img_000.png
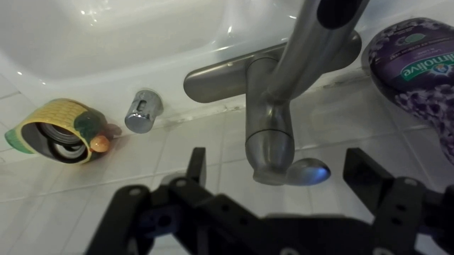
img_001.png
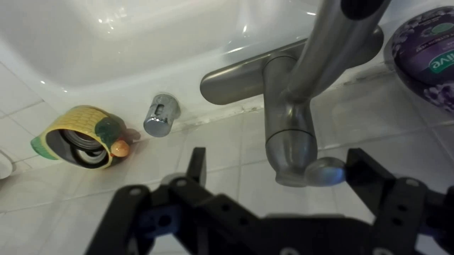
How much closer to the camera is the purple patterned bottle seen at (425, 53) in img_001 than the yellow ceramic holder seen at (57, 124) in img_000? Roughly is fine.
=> 0.13 m
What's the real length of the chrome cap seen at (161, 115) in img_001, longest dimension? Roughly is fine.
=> 0.07 m
